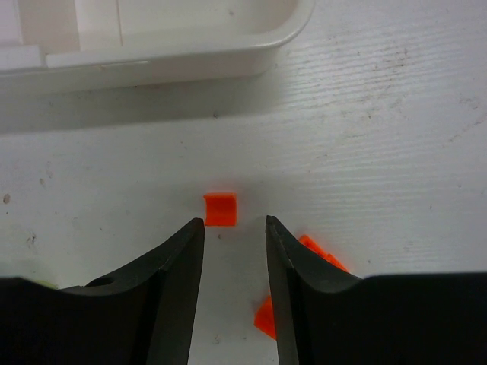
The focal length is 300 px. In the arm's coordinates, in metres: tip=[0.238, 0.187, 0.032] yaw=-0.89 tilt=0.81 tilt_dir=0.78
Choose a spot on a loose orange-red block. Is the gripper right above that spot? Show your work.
Loose orange-red block: pixel (221, 209)
Going straight down, the gripper lands at: (236, 220)
Gap right in the picture ≈ -0.008 m
Gap up in the picture ≈ 0.006 m
Picture right, in the arm's axes = (cos(yaw), sin(yaw)) = (cos(-0.89), sin(-0.89)) = (0.629, -0.777)
Picture up, in the arm's axes = (-sin(yaw), cos(yaw)) = (0.777, 0.629)
Move = gap right * picture right + gap up * picture up = -0.008 * (0.629, -0.777) + 0.006 * (0.777, 0.629) = (0.000, 0.010) m
Target = tip + move = (0.238, 0.187) + (0.000, 0.010) = (0.238, 0.197) m
Distance to move = sqrt(0.000^2 + 0.010^2) = 0.010 m
Lined up (within 0.02 m)? 0.010 < 0.02, so yes
